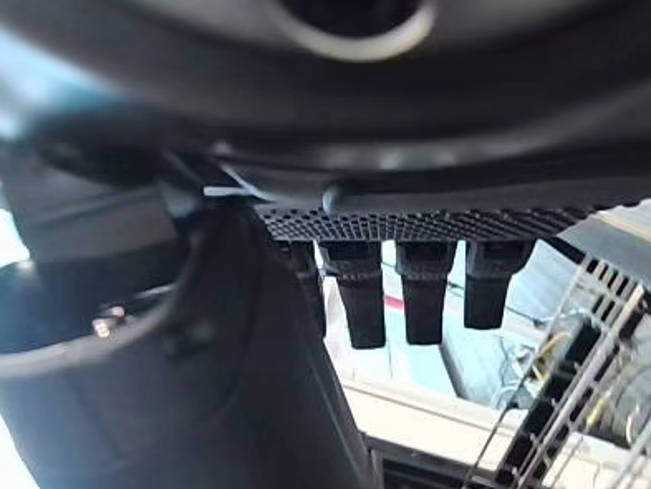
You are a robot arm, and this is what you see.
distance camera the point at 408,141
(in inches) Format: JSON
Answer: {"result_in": 2.1}
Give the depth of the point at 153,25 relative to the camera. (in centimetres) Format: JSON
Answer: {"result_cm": 4.9}
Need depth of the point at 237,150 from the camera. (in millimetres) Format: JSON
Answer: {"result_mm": 56}
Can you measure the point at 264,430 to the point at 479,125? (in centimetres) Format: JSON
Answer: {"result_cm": 4.7}
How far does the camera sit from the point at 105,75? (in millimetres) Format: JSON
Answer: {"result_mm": 51}
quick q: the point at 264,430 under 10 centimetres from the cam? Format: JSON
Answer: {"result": true}
